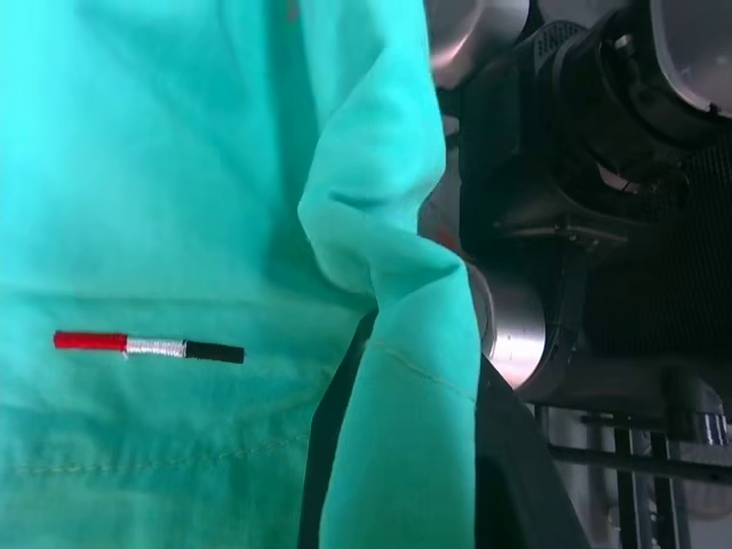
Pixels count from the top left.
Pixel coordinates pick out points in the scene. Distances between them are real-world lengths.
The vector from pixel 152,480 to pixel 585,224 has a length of 20.4cm.
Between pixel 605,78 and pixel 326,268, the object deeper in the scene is pixel 605,78.
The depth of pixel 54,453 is 9.0cm.
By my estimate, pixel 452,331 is 6.5cm from the camera.
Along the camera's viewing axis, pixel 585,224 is 21.4cm out.
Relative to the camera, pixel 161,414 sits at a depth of 9.4cm.
